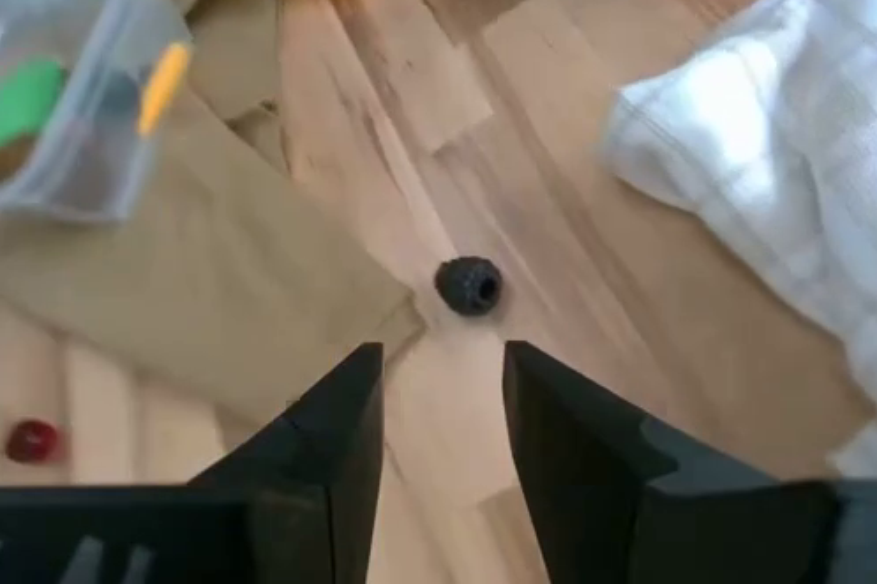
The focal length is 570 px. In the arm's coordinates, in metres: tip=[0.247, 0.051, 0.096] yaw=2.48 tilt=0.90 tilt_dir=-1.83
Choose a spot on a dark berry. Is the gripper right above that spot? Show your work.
Dark berry: at (468, 288)
Going straight down, the gripper lands at: (567, 443)
Offset right in the picture: about -0.025 m
Offset up in the picture: about 0.054 m
Picture right, in the arm's axes = (cos(yaw), sin(yaw)) = (cos(2.48), sin(2.48)) = (-0.789, 0.614)
Picture up, in the arm's axes = (-sin(yaw), cos(yaw)) = (-0.614, -0.789)
Move = offset right * picture right + offset up * picture up = -0.025 * (-0.789, 0.614) + 0.054 * (-0.614, -0.789) = (-0.013, -0.058) m
Goal = tip + move = (0.247, 0.051) + (-0.013, -0.058) = (0.234, -0.007) m
Distance to move = sqrt((-0.013)^2 + (-0.058)^2) = 0.059 m
Lined up (within 0.02 m)? 0.059 >= 0.02, so no
